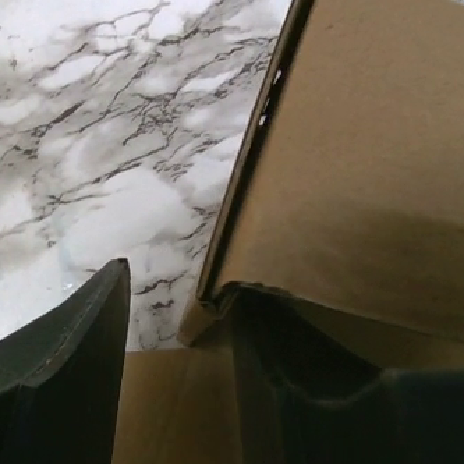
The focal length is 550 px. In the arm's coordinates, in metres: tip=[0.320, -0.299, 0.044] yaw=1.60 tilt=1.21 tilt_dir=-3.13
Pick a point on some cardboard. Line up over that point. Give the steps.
Cardboard: pixel (435, 192)
Going straight down, the gripper lands at: (177, 293)
Offset right in the picture: about 0.031 m
Offset up in the picture: about -0.008 m (measured parallel to the ground, though from here the point appears above the landing spot)
Picture right, in the arm's axes = (cos(yaw), sin(yaw)) = (cos(1.60), sin(1.60)) = (-0.029, 1.000)
Picture up, in the arm's axes = (-sin(yaw), cos(yaw)) = (-1.000, -0.029)
Move = offset right * picture right + offset up * picture up = 0.031 * (-0.029, 1.000) + (-0.008) * (-1.000, -0.029) = (0.007, 0.031) m
Target = tip + move = (0.320, -0.299) + (0.007, 0.031) = (0.327, -0.268) m
Distance to move = sqrt(0.007^2 + 0.031^2) = 0.032 m
Already lined up (within 0.02 m)? 0.032 >= 0.02, so no
